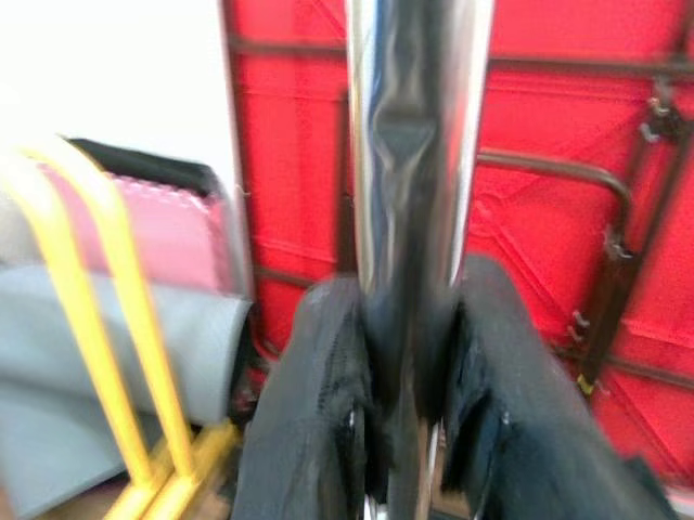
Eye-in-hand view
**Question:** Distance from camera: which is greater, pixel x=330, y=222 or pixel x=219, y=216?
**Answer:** pixel x=219, y=216

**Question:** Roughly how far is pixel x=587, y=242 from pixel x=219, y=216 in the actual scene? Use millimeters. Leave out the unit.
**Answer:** 688

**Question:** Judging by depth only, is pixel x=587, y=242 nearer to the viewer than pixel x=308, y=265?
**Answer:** Yep

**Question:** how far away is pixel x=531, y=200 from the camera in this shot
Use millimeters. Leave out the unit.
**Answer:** 622

